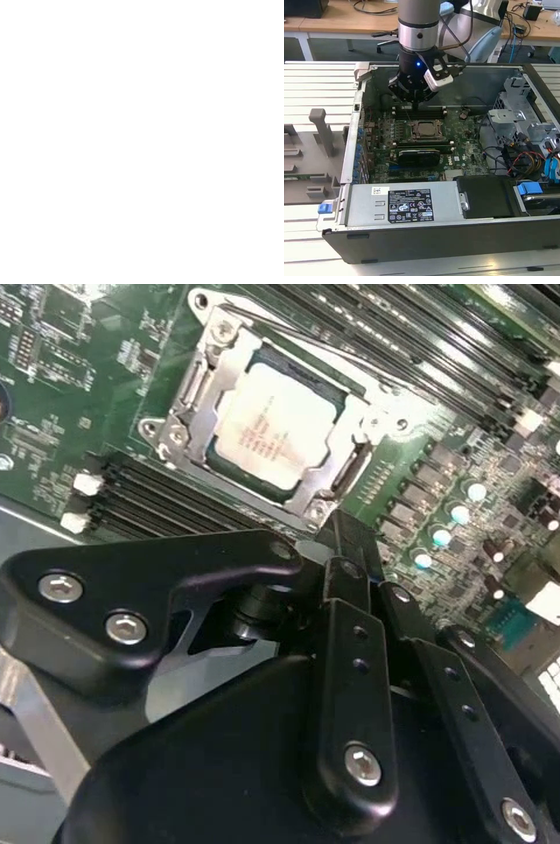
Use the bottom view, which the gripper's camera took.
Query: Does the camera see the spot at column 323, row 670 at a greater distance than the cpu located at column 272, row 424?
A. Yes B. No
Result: B
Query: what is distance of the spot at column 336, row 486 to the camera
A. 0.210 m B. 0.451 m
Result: A
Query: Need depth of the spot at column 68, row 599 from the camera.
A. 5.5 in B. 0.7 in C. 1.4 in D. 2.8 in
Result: D
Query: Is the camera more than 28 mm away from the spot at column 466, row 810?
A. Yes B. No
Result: A
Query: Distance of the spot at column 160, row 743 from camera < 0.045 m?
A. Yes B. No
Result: B
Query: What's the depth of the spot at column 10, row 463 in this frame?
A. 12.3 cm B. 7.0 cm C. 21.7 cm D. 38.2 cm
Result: C
